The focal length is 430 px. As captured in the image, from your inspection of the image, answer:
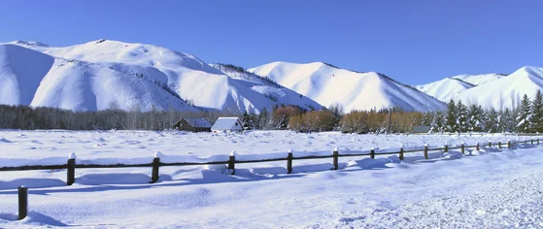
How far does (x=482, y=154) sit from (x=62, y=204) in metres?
25.0

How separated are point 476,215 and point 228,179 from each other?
7.67m

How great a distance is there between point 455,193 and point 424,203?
2192mm

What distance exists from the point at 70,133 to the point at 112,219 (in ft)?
207

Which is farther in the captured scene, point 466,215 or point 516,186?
point 516,186

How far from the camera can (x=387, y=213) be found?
8.64m

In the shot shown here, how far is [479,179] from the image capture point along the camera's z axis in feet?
50.2

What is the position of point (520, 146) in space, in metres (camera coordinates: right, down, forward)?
(21.93, 2.78, 37.82)

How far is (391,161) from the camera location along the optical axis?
20172 mm

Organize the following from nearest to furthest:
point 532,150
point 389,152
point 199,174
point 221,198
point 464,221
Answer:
point 464,221 → point 221,198 → point 199,174 → point 389,152 → point 532,150

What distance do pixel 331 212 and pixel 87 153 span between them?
17789mm

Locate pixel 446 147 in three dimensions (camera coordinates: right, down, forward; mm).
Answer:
(10505, 1955, 25721)

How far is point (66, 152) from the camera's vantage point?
78.1 feet

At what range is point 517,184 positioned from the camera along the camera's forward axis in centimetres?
1327

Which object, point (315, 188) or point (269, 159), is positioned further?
point (269, 159)

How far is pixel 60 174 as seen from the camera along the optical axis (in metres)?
14.3

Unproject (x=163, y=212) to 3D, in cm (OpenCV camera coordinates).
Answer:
(-241, 218, 952)

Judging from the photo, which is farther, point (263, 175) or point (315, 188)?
point (263, 175)

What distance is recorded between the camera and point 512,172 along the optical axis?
58.6 ft

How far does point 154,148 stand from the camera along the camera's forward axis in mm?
27925

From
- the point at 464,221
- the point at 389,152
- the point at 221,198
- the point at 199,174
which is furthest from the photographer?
the point at 389,152

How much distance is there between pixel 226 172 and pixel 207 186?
7.28 ft

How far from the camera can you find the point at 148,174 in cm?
1458
